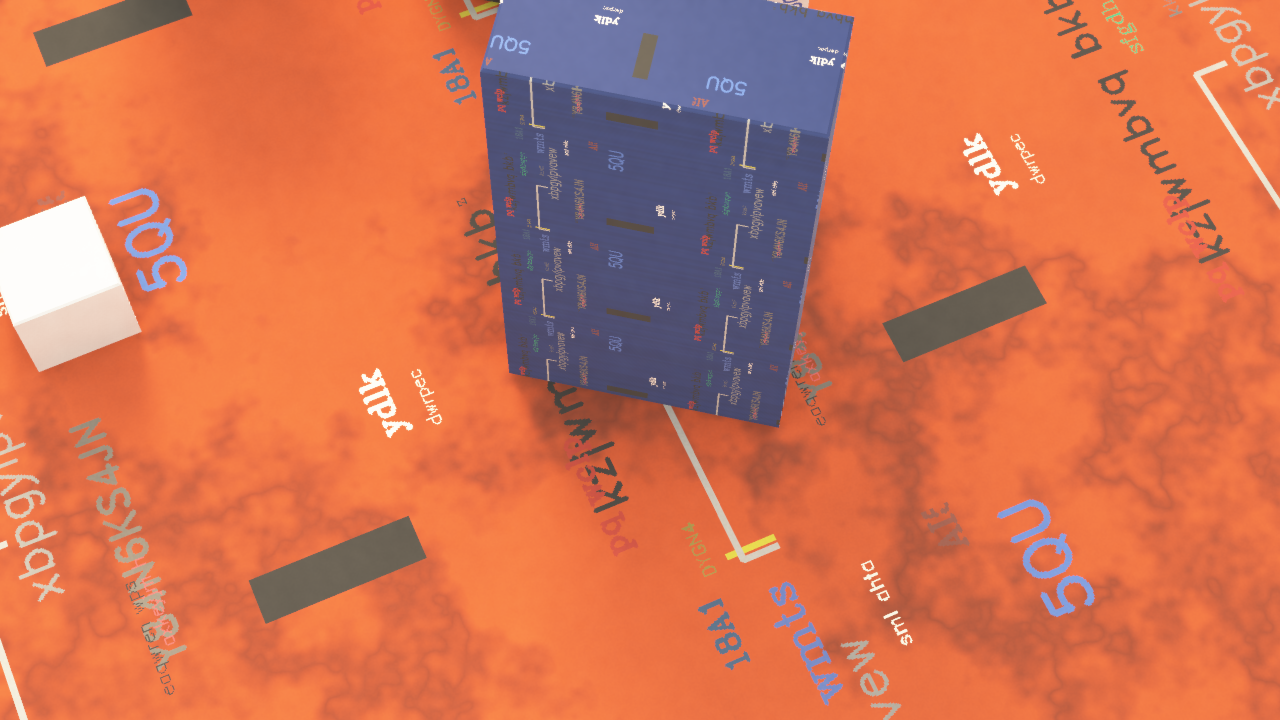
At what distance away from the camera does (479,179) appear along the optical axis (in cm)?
76.5

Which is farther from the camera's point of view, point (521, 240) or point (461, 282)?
point (461, 282)

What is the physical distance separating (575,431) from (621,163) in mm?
153

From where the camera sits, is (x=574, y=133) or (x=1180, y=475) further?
(x=1180, y=475)

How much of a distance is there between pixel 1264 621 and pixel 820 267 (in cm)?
18.5

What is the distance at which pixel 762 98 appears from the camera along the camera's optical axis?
56.4 cm

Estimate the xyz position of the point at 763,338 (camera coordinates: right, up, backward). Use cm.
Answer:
(3.7, 0.6, -67.0)

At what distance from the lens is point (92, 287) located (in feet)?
2.316

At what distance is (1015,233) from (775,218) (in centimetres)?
18.2

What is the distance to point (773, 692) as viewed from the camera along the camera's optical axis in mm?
689

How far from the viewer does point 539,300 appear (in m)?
0.679

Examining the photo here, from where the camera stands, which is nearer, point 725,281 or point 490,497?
point 725,281

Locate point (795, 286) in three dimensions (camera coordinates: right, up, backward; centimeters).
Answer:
(4.5, 2.1, -63.5)

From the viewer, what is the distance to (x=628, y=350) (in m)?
0.698

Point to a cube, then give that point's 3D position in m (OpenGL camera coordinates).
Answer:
[62,285], at (-0.184, 0.024, -0.706)

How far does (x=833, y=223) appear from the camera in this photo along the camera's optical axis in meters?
0.760

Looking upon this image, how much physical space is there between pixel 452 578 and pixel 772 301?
5.61 inches

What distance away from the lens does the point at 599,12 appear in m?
0.574
